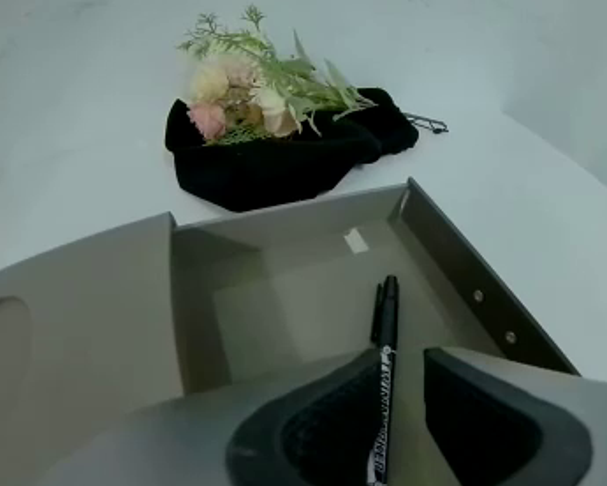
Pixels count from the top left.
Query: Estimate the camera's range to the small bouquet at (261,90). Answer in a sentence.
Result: From the viewpoint of this photo, the small bouquet at (261,90) is 0.240 meters away.
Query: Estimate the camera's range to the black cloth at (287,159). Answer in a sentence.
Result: From the viewpoint of this photo, the black cloth at (287,159) is 0.226 meters away.
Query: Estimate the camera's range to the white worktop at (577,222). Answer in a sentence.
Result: From the viewpoint of this photo, the white worktop at (577,222) is 0.194 meters away.
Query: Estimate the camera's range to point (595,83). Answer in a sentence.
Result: From the viewpoint of this photo, point (595,83) is 0.351 meters away.
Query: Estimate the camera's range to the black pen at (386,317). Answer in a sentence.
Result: From the viewpoint of this photo, the black pen at (386,317) is 0.153 meters away.
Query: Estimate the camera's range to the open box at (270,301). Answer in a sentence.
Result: From the viewpoint of this photo, the open box at (270,301) is 0.178 meters away.
